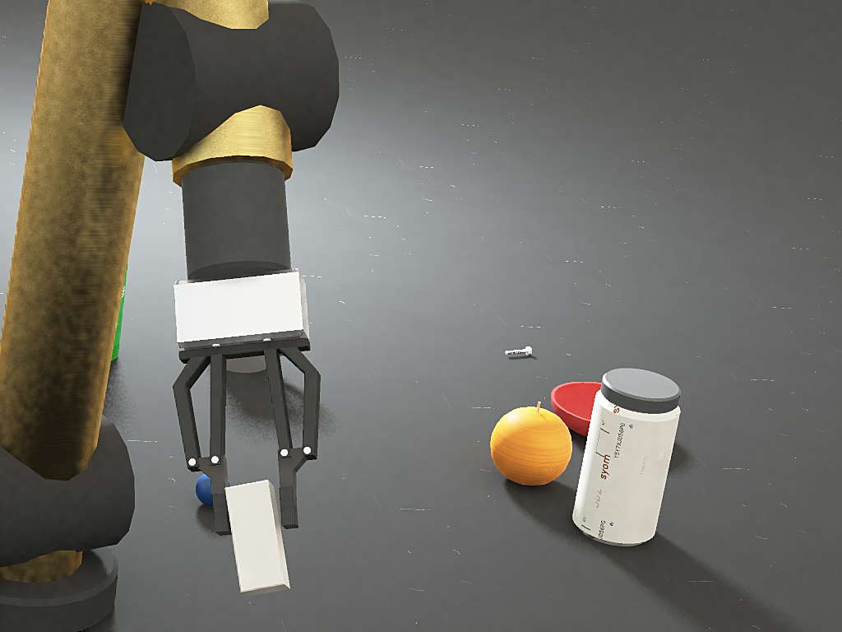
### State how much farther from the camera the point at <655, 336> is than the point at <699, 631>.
Approx. 65 cm.

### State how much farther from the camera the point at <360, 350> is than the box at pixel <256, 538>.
Approx. 88 cm.

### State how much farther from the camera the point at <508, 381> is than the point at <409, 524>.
Approx. 35 cm.

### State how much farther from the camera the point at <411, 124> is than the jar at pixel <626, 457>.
Approx. 127 cm.

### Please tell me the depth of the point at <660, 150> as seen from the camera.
Approx. 315 cm.

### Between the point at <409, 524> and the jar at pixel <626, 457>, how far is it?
Approx. 20 cm.

